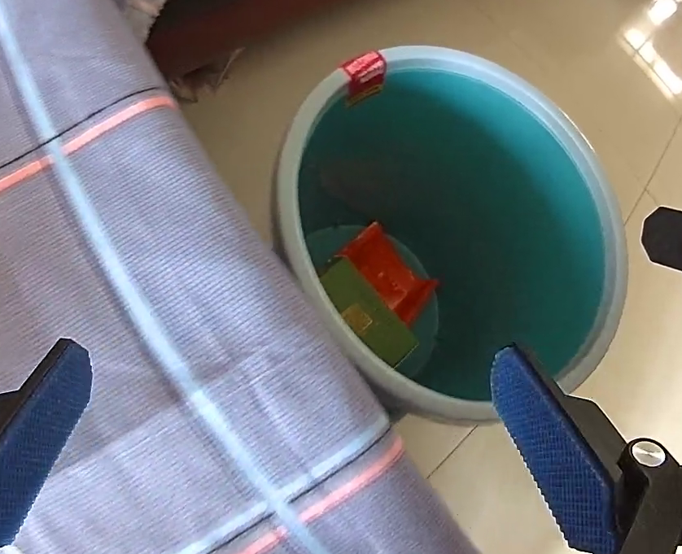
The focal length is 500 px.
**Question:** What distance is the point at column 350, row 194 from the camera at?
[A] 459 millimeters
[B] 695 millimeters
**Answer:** [A]

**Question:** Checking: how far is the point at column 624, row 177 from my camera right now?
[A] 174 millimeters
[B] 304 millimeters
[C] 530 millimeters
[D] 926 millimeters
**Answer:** [D]

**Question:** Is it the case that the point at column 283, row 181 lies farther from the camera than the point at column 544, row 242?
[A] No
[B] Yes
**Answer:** [A]

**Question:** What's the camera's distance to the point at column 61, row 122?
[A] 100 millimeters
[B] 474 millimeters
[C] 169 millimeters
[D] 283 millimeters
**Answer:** [C]

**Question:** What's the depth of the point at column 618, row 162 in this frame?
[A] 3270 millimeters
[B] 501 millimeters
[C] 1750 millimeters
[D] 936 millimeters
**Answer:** [D]

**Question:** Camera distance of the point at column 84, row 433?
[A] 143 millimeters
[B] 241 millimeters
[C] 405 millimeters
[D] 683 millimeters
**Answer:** [A]

